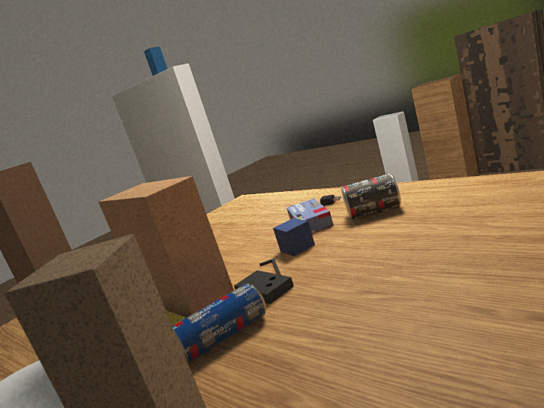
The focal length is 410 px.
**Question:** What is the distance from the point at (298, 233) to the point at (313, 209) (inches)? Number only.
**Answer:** 5.6

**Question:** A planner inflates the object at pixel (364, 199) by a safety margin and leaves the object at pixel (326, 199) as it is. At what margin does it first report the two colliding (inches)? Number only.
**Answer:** 3.9

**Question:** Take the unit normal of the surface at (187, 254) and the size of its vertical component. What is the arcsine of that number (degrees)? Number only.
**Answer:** 0

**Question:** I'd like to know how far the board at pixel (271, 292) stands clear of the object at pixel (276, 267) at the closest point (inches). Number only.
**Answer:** 0.5

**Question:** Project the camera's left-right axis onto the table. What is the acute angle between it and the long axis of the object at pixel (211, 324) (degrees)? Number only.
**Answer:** 34

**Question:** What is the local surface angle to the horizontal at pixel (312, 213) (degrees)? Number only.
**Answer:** 2

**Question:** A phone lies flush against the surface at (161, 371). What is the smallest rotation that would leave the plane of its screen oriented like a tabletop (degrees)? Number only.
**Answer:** 90

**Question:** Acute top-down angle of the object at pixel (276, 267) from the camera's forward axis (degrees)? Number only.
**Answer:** 4

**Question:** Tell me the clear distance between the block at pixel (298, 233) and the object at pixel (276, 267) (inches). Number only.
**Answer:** 1.2

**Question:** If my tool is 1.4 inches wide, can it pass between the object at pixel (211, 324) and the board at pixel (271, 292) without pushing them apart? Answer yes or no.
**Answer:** No

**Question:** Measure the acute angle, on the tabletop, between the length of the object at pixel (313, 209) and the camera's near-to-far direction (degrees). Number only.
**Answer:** 4

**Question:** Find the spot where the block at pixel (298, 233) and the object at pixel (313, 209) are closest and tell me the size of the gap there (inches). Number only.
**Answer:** 0.8

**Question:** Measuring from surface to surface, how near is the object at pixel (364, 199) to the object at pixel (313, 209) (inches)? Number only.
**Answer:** 1.4

